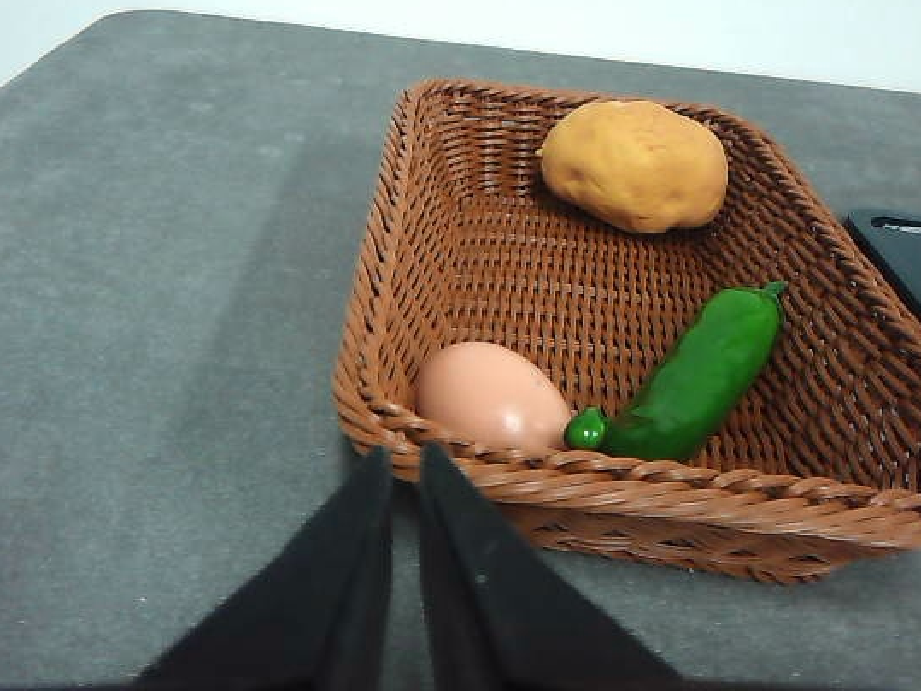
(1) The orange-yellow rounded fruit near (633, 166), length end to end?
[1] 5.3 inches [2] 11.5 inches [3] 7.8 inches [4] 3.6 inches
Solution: 4
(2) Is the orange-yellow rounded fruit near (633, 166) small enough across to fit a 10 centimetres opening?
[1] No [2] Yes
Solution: 2
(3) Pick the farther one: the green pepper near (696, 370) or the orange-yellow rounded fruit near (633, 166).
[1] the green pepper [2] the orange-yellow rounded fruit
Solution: 2
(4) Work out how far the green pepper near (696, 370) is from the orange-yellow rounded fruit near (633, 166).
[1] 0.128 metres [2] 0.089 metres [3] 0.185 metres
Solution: 1
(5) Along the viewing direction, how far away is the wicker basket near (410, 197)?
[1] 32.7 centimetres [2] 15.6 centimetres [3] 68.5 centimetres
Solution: 1
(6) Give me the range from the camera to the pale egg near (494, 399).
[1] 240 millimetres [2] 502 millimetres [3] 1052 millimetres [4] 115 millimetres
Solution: 1
